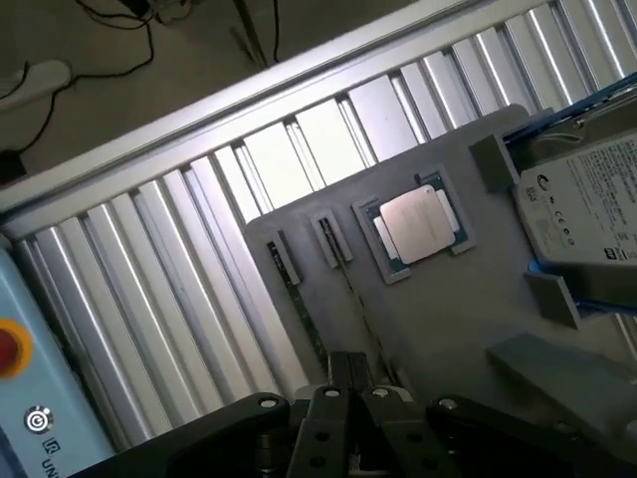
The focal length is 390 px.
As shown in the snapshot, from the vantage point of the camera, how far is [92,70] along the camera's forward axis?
1138mm

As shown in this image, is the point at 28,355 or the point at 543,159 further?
the point at 28,355

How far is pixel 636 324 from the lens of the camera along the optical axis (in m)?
0.271

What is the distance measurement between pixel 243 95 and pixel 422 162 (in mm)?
131

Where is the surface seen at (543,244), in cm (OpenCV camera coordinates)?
(14.1, 0.1, 24.2)

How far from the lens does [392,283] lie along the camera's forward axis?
0.263m

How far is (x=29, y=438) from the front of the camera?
9.37 inches

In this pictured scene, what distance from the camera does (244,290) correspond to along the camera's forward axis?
0.901 ft

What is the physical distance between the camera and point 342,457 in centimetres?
7.6

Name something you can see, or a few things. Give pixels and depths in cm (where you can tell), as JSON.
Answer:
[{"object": "processor chip", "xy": [418, 224], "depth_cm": 24.9}, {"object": "grey tray", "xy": [447, 320], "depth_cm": 26.3}, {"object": "red button", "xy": [8, 352]}, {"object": "silver hard drive", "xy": [587, 208], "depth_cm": 19.3}]

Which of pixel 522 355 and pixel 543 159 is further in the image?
pixel 522 355

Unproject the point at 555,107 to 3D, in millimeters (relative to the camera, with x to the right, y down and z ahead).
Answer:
(166, -95, 271)

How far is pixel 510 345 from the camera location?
0.831 feet

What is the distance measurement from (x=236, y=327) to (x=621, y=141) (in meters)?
0.237

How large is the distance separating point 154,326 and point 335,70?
0.722 feet

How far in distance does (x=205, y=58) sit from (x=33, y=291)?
1030 mm

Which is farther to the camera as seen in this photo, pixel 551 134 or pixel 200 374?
pixel 200 374

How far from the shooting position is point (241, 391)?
27.3 centimetres
